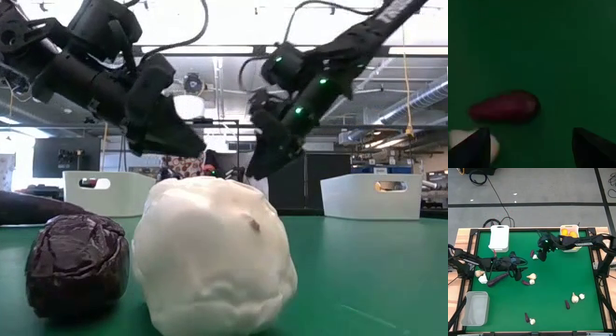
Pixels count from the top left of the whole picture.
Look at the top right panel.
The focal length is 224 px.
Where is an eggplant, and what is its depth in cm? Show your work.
Position in the image: (505, 106)
Opposite edges: (469, 107), (540, 107)
Size in pixels = 540 - 469 = 71 px
True size ≈ 5.9 cm
Depth = focal length * true size / size in pixels = 224 * 5.9 / 71 = 18.6 cm
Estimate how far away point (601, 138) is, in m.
0.091
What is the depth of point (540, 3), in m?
0.232
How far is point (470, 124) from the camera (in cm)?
18.9
